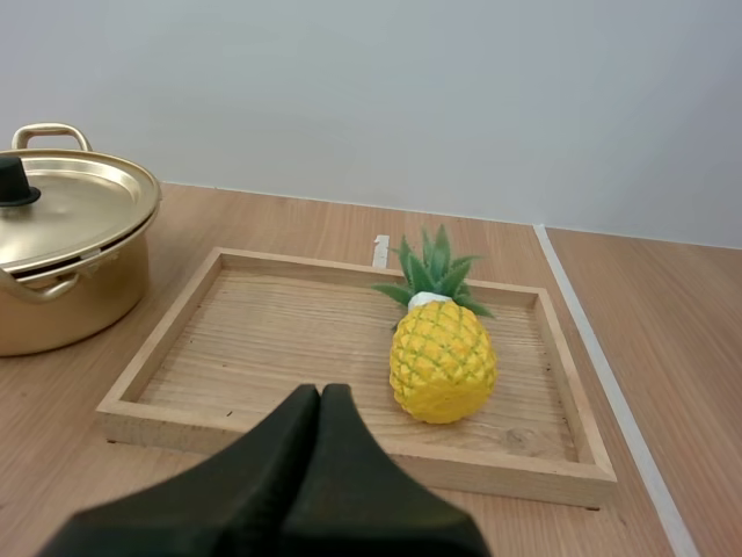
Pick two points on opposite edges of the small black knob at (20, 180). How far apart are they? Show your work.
Actual size ≈ 2.8 cm
Edges: (20, 159), (20, 205)
Size in the image = 205 - 159 = 46 px
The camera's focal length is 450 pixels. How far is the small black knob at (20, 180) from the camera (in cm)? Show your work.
Depth = focal length · actual size / size in the image = 450 · 2.8 / 46 = 27.4 cm
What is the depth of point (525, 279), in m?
0.394
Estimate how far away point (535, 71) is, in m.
0.392
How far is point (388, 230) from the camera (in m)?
0.445
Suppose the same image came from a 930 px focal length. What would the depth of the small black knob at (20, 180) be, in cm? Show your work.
Depth = focal length · actual size / size in the image = 930 · 2.8 / 46 = 56.6 cm
